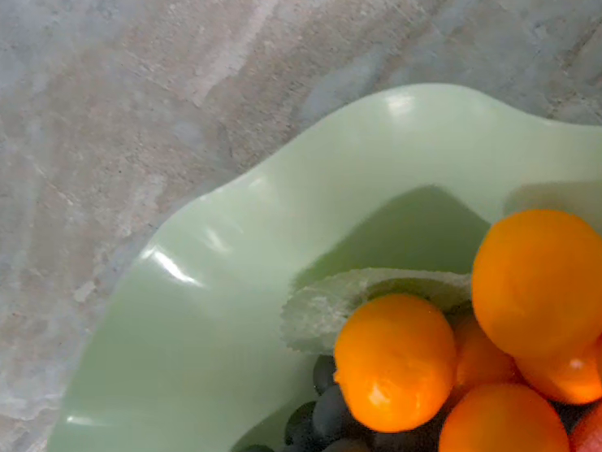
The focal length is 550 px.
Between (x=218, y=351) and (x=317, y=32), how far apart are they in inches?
4.42

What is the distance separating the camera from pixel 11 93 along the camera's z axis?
0.283 metres

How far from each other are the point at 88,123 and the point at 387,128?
0.539 feet

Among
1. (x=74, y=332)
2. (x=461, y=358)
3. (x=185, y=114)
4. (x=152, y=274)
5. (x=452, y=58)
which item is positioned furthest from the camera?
(x=74, y=332)

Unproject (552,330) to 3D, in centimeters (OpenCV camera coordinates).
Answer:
(5.1, 2.1, 10.5)

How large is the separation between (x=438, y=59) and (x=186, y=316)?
0.110 meters

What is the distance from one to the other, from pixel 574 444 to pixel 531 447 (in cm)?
1.7

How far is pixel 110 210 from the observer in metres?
0.256

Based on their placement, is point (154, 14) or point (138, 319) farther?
point (154, 14)

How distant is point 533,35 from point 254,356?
0.429ft

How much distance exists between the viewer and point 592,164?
10.6 cm

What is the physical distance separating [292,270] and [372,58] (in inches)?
3.33

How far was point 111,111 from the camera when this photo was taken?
0.257 metres

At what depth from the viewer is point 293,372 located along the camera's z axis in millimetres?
183

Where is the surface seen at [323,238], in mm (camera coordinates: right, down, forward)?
(7, 3, 152)

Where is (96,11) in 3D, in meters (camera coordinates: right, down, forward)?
(-0.076, -0.081, 0.263)

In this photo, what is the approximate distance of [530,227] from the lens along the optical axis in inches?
4.19

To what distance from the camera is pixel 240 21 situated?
0.752ft

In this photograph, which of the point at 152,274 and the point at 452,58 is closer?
the point at 152,274

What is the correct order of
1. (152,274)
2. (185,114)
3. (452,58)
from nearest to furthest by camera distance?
(152,274) < (452,58) < (185,114)

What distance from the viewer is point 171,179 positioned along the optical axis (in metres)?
0.242

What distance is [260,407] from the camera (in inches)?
7.17

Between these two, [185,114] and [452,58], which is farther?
[185,114]
